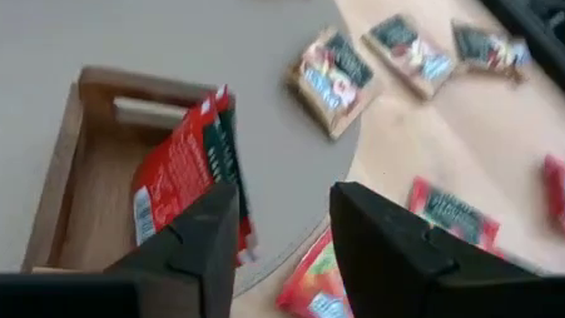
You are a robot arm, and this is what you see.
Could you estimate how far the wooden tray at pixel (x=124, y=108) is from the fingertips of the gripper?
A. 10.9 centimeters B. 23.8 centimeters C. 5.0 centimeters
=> A
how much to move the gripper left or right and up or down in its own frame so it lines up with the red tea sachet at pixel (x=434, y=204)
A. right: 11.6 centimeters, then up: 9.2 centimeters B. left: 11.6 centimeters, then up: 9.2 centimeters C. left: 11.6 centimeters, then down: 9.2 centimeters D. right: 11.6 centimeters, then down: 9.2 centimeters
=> D
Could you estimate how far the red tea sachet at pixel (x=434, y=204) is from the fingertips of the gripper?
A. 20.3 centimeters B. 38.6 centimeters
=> A
